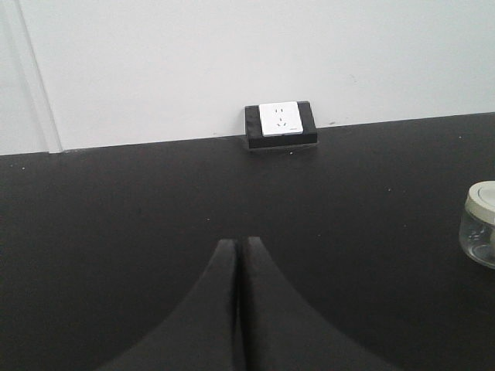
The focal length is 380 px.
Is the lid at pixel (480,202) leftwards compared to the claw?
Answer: no
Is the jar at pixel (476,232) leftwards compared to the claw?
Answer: no
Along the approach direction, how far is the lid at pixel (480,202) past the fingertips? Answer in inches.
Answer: Approximately 10.5 in.
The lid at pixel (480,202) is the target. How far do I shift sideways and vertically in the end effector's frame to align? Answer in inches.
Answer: Right 10.4 in, down 4.6 in.
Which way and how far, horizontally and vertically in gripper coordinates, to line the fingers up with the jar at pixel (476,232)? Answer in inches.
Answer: Right 10.6 in, down 6.1 in.
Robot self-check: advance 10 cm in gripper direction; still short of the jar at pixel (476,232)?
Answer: yes
